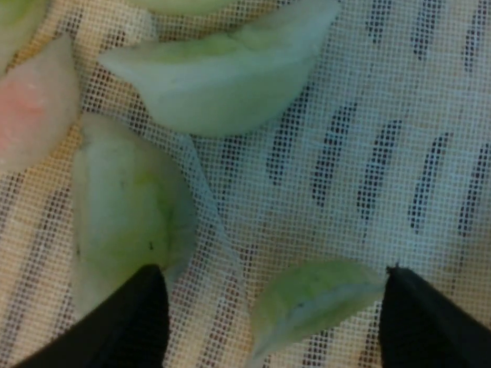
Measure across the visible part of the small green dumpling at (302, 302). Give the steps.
Real span ≈ 3.7 cm
Endpoints: (251, 330), (368, 267)
Apparent span = sqrt((368 - 251)^2 + (330 - 267)^2) = 133 px
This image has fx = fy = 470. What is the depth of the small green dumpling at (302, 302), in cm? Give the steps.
Depth = focal length * real span / apparent span = 470 * 3.7 / 133 = 13.1 cm
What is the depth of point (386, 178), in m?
0.138
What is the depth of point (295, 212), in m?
0.135
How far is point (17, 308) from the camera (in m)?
0.130
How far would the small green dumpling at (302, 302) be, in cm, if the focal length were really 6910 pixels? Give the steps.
Depth = focal length * real span / apparent span = 6910 * 3.7 / 133 = 192.2 cm
